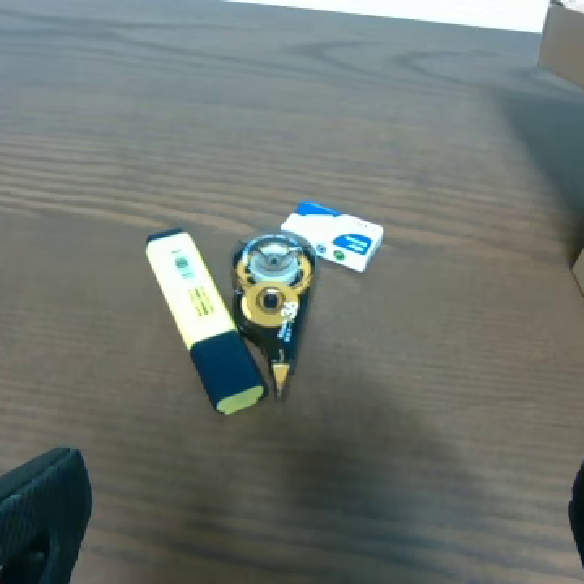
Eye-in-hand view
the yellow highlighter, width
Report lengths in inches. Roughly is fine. 1 inch
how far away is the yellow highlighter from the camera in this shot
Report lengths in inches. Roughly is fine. 9 inches
